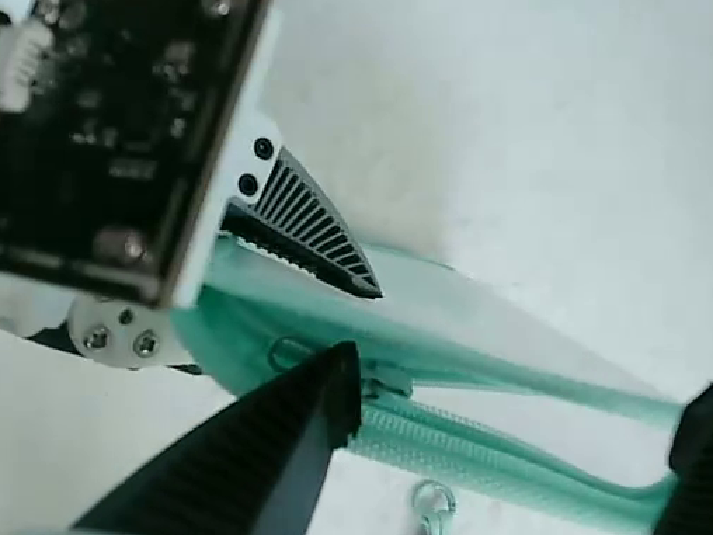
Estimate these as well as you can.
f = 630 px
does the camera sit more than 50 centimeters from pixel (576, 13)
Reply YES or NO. NO
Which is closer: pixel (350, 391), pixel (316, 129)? pixel (350, 391)
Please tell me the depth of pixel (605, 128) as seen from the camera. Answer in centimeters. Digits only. 36.4
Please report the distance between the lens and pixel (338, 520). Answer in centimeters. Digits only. 34.2
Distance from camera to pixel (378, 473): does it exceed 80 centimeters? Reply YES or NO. NO
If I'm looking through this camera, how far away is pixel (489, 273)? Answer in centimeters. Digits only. 34.3
